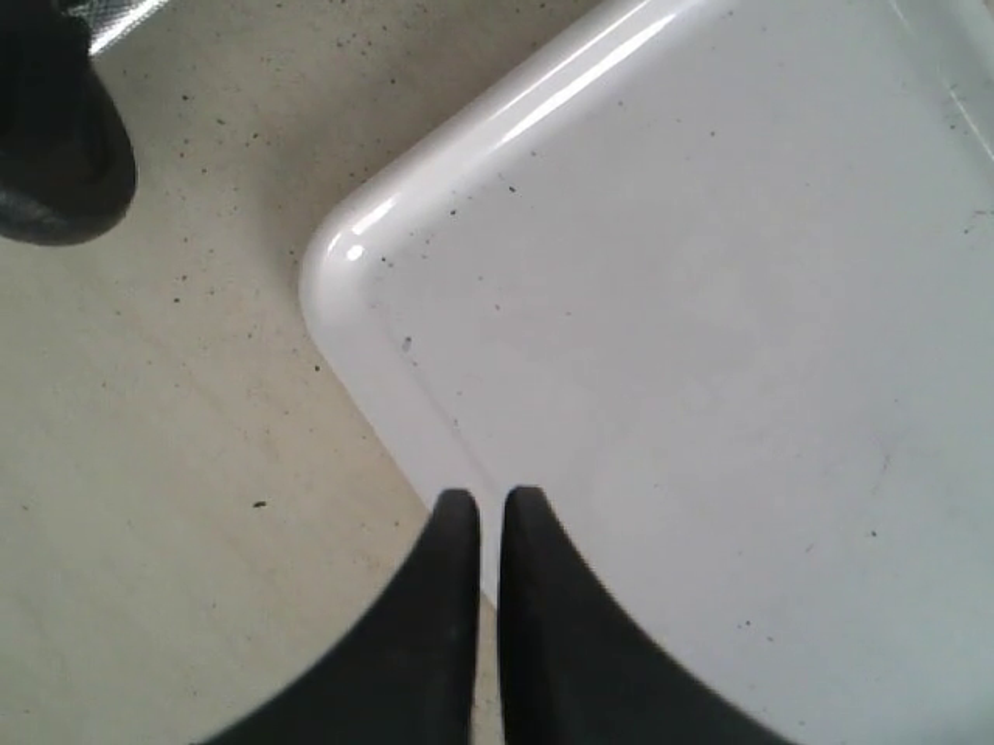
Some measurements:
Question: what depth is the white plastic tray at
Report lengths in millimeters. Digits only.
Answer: 220

